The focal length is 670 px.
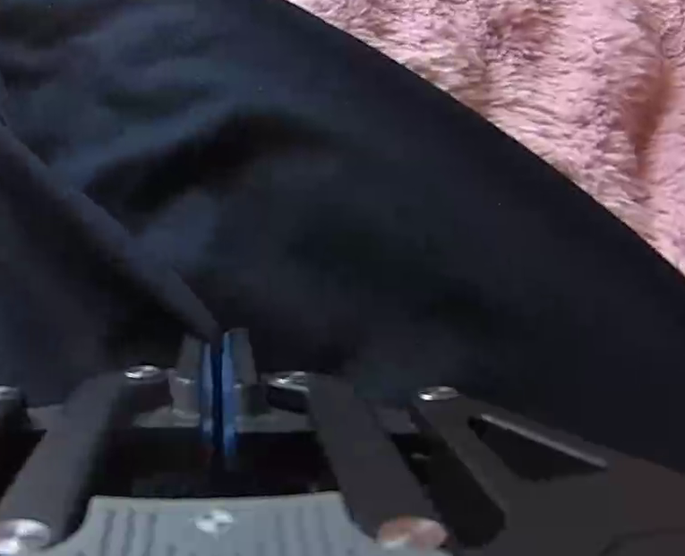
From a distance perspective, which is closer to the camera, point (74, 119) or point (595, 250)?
point (595, 250)

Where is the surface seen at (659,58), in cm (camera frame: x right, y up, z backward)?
(14.5, 9.0, -26.4)

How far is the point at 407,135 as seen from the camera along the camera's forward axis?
9.37 inches

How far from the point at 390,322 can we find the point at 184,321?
2.56 inches

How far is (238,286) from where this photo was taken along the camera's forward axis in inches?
7.71

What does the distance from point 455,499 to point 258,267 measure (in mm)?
139

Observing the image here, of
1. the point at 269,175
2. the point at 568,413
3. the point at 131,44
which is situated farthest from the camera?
the point at 131,44

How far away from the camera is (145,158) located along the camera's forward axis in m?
0.235

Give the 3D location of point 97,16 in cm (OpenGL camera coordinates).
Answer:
(-11.4, 12.3, -28.6)

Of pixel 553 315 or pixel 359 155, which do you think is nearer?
pixel 553 315

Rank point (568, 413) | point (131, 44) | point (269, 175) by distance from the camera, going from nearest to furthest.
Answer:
point (568, 413), point (269, 175), point (131, 44)

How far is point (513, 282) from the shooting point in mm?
206

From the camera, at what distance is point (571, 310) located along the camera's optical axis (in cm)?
19.9

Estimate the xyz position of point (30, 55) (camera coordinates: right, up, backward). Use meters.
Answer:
(-0.143, 0.101, -0.275)

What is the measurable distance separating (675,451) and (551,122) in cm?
13.6

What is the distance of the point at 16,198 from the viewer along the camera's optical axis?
0.650ft

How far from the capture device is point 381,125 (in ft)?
0.791

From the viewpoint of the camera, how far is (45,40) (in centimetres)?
28.1

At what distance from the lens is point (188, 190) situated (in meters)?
0.233

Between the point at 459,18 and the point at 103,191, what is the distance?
0.177m

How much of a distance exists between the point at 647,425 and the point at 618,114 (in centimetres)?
12.7

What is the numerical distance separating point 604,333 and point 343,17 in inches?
7.09
